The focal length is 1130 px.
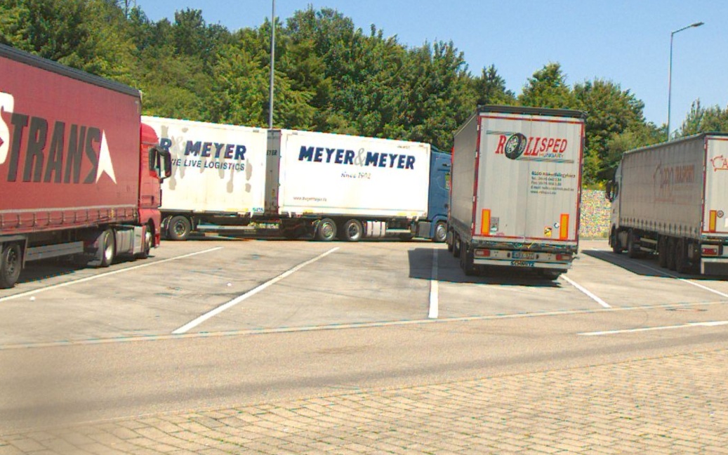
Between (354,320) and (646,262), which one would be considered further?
(646,262)

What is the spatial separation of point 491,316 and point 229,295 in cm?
500

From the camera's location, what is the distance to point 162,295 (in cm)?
2090

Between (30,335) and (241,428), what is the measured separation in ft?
26.8

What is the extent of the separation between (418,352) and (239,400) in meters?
4.25

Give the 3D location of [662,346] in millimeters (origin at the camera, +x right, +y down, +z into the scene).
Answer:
(3788, 1441, 14147)

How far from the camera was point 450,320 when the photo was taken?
18.6m

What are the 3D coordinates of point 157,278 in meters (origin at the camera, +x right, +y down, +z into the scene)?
(-4.33, 1.03, 24.33)

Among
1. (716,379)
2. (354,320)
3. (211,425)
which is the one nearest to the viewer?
(211,425)

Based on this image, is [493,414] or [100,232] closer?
[493,414]

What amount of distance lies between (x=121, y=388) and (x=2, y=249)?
35.7 feet

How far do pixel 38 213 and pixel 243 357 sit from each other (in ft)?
33.4

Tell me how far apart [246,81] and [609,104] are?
28.4 meters

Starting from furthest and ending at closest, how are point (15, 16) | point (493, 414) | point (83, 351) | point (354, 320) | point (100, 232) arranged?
point (15, 16) → point (100, 232) → point (354, 320) → point (83, 351) → point (493, 414)

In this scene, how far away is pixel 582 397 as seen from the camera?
9.25 meters

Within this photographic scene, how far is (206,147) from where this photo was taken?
134 ft

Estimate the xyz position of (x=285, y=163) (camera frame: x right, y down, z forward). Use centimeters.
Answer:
(-295, -228, 4326)

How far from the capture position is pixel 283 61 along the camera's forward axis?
2166 inches

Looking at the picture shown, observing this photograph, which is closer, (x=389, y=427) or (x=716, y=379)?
(x=389, y=427)

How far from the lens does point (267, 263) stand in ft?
99.0

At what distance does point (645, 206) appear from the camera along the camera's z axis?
131 feet

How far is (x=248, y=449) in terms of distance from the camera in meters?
6.99

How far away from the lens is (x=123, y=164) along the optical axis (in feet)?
89.3
